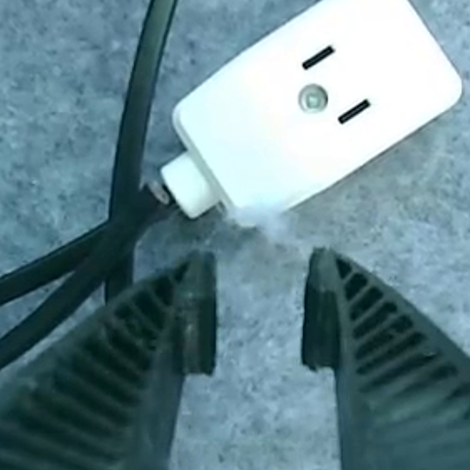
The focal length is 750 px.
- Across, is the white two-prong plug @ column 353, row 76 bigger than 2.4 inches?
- no
